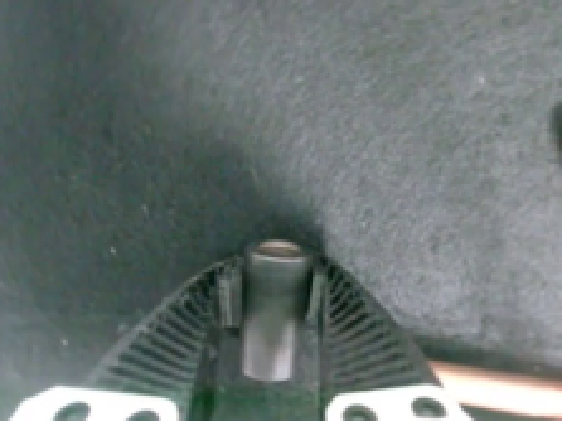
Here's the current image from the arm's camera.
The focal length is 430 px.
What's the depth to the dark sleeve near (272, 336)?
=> approximately 12.4 cm
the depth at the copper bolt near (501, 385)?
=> approximately 14.1 cm
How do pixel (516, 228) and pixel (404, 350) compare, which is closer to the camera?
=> pixel (404, 350)
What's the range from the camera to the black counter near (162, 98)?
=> approximately 13.6 cm
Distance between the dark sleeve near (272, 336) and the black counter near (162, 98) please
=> approximately 8.2 cm
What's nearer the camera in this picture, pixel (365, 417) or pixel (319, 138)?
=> pixel (365, 417)
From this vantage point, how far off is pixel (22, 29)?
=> approximately 13.7 cm
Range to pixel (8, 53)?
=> approximately 14.0 cm
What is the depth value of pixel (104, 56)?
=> approximately 13.5 cm
